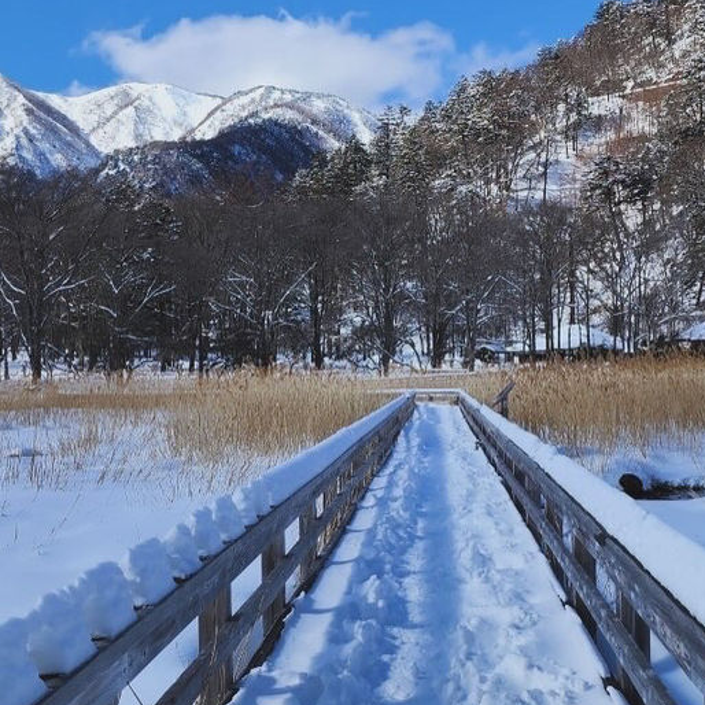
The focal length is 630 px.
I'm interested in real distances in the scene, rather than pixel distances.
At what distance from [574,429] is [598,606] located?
7.17 m

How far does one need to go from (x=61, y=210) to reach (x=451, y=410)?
57.1 ft

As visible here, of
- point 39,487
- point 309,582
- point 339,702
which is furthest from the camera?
point 39,487

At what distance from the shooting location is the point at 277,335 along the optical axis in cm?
4233

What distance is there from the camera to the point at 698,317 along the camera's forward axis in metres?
44.3

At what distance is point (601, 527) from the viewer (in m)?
2.73

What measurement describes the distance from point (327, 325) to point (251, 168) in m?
27.3

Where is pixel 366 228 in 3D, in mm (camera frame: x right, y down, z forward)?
(956, -7818, 39939)

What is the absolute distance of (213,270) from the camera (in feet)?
125

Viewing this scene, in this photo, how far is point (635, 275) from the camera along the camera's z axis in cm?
4183

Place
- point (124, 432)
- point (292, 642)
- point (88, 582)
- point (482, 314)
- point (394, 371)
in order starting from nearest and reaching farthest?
point (88, 582) → point (292, 642) → point (124, 432) → point (394, 371) → point (482, 314)

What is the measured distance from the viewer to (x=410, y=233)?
134ft

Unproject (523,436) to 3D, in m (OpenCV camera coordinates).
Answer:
(1.56, 0.77, 5.61)

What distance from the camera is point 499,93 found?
78.3m

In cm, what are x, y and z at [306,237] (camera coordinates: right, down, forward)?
(-283, -715, 3976)

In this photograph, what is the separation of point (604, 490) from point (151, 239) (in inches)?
1635

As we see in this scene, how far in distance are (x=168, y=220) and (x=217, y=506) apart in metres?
47.5

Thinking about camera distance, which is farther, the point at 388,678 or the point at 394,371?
the point at 394,371

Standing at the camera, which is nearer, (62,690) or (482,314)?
(62,690)

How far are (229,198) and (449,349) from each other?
21.9 m

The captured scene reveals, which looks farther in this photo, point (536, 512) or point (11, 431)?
point (11, 431)

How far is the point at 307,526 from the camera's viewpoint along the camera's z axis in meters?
4.15

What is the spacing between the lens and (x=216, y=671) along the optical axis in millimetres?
2399
